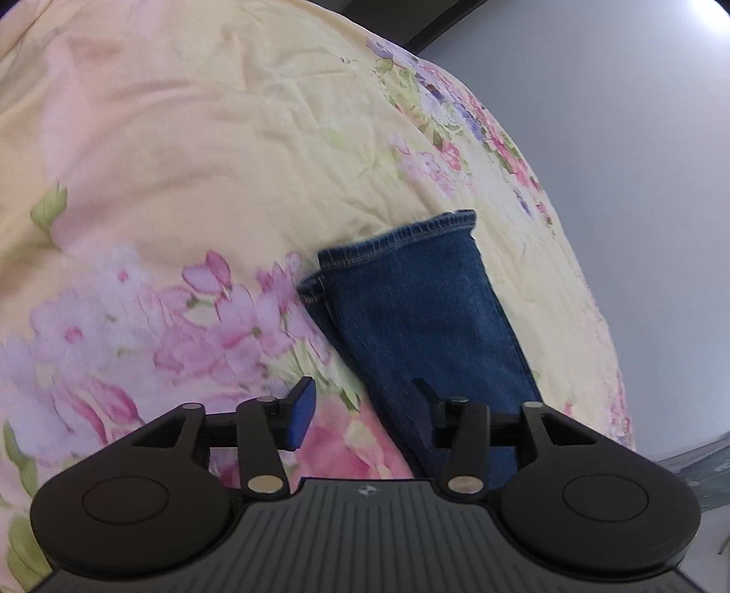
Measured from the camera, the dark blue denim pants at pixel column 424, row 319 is 9.5 in away.
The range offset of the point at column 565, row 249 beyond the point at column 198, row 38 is 23.1 in.
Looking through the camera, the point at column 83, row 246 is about 4.2 in away.
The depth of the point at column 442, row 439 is 3.9 in.
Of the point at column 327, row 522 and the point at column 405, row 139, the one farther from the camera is the point at column 405, row 139.
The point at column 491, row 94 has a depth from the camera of 63.7 in.
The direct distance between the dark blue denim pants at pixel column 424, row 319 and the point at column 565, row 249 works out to 28.3 in.
